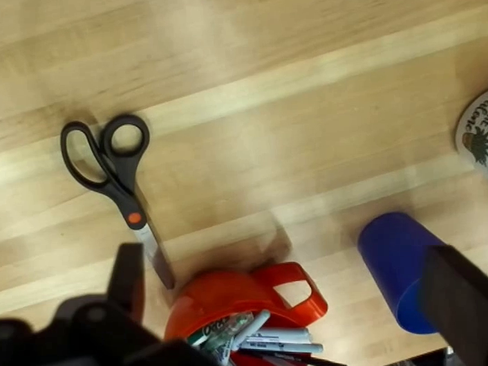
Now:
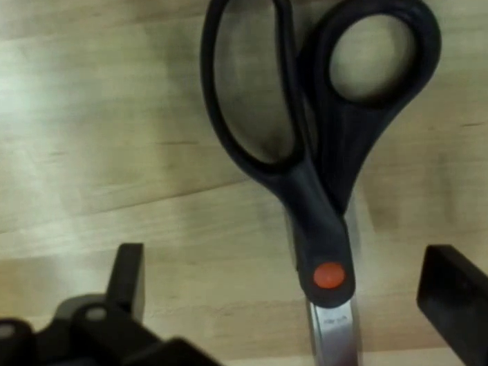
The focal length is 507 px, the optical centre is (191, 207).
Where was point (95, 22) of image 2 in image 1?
[18, 145]
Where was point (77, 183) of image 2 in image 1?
[25, 204]
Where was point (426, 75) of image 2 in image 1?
[147, 140]
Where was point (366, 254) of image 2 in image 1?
[151, 204]
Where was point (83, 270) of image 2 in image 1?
[37, 237]
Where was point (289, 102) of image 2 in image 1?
[101, 160]
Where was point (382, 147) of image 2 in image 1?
[143, 165]
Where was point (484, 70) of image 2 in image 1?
[171, 132]
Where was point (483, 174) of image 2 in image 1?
[184, 166]
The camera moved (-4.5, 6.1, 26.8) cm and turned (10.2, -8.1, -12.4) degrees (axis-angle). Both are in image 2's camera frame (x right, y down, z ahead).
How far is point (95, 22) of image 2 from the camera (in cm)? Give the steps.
Match in image 1: (18, 145)
Lens distortion: small
Corrected for the turn = (18, 145) rotated by (-10.2, 8.1, 12.4) degrees = (103, 209)
Shift in y = 209 − 22 = 187 px
Pixels from centre = 209 − 207 = 2 px
Depth = (focal length × move down − pixels from centre × move ahead) / shift = (507 × 6.1 − 2 × 26.8) / 187 = (3092.7 − 53.6) / 187 = 3039.1 / 187 = 16.3 cm
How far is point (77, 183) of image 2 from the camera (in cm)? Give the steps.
Match in image 1: (25, 204)
Lens distortion: small
Corrected for the turn = (25, 204) rotated by (-10.2, 8.1, 12.4) degrees = (95, 266)
Shift in y = 266 − 183 = 83 px
Pixels from centre = 266 − 207 = 59 px
Depth = (focal length × move down − pixels from centre × move ahead) / shift = (507 × 6.1 − 59 × 26.8) / 83 = (3092.7 − 1581.2) / 83 = 1511.5 / 83 = 18.2 cm
